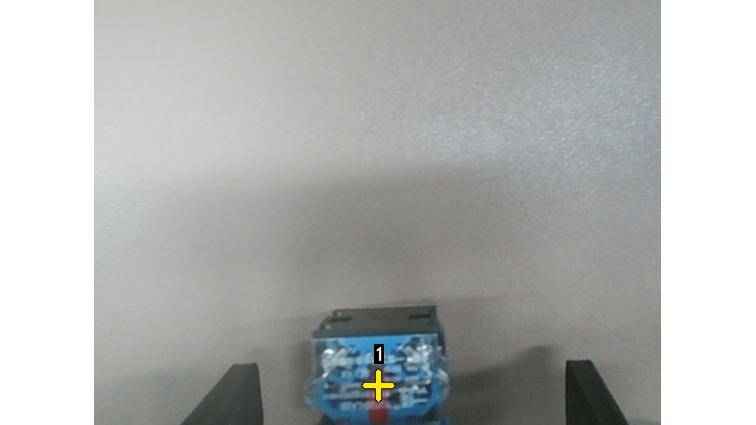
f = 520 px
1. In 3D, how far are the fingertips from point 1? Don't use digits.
Three centimetres
